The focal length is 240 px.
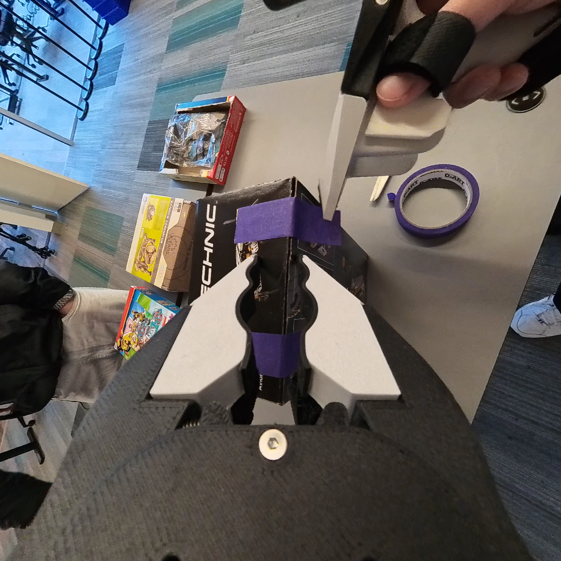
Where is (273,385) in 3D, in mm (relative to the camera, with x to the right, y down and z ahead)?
(-4, 63, 142)

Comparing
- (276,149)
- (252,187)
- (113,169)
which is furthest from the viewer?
(113,169)

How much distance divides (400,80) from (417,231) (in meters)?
0.242

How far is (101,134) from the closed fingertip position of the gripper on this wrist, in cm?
363.4

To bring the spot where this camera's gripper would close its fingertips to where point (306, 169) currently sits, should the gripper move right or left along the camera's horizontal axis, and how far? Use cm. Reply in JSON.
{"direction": "right", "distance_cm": 5.0}

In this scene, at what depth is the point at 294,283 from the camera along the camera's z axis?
14.7cm

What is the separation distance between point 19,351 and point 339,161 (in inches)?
32.17

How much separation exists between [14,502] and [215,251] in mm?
2458

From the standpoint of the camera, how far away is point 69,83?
3.225m

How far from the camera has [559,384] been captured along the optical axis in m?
0.762

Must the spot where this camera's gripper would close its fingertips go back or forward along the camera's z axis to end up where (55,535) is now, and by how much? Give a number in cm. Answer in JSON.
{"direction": "back", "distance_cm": 11.2}

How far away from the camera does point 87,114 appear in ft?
9.614

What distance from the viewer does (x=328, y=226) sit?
175mm

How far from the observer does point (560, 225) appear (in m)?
0.768

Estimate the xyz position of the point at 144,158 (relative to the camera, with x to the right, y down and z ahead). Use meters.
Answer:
(-1.251, -1.122, 2.164)

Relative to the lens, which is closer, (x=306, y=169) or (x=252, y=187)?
(x=252, y=187)

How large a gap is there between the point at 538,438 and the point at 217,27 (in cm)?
298.0

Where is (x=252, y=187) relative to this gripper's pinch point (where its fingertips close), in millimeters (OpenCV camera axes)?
(-19, -50, 11)

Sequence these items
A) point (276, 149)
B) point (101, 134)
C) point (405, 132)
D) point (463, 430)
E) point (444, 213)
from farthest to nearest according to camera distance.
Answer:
point (101, 134) → point (276, 149) → point (444, 213) → point (405, 132) → point (463, 430)

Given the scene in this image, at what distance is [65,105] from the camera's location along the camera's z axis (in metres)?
3.274

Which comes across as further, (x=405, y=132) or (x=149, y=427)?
(x=405, y=132)

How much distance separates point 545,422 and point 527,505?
0.282 meters

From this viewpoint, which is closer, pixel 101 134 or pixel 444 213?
pixel 444 213

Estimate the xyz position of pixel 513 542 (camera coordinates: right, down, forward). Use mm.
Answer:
(41, 46, 41)

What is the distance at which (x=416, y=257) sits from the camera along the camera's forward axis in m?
0.340

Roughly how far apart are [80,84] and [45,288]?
161.53 inches

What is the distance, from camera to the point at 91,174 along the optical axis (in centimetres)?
271.0
